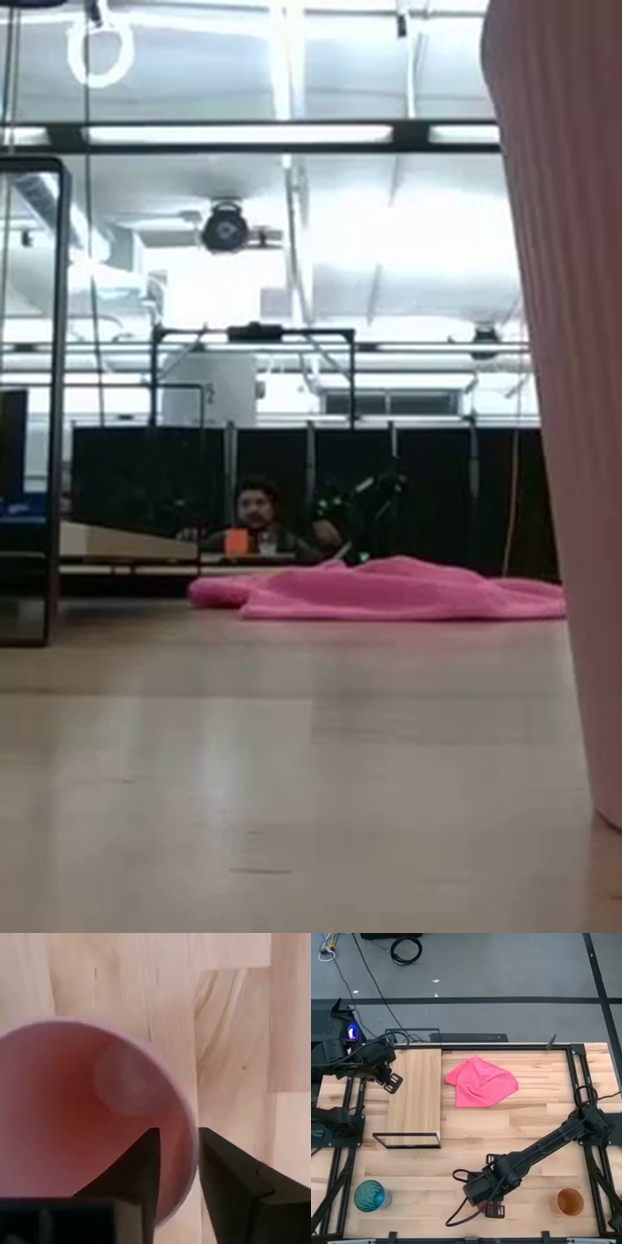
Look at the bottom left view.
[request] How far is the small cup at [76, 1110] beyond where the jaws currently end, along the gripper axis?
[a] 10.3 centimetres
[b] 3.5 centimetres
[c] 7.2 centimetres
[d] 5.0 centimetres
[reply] d
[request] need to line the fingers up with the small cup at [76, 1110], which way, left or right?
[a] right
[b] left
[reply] b
